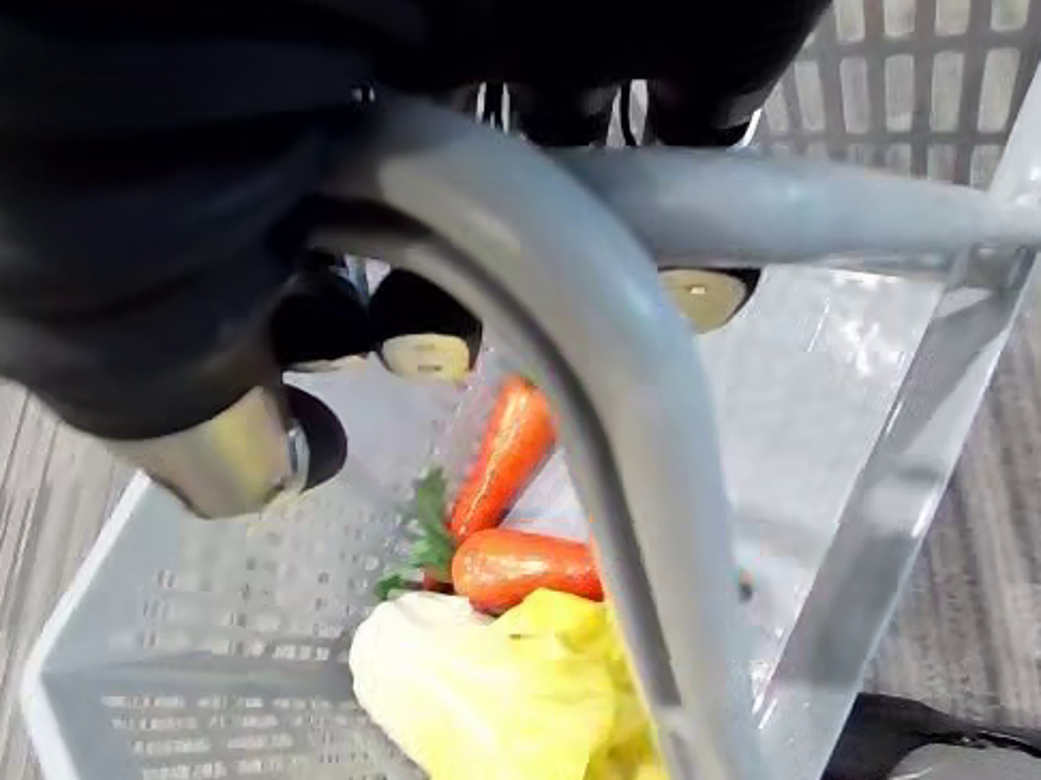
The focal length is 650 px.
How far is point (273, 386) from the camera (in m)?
0.079
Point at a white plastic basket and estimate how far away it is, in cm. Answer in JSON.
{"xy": [202, 738], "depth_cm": 28.7}
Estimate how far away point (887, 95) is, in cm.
25.5
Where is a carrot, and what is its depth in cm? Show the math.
Pixel: (517, 442)
Edge pixels: (478, 455), (530, 476)
Size in pixels = √((530 - 478)² + (476 - 455)²) = 56 px
True size ≈ 3.2 cm
Depth = focal length · true size / size in pixels = 650 · 3.2 / 56 = 37.1 cm
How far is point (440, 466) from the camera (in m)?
0.381
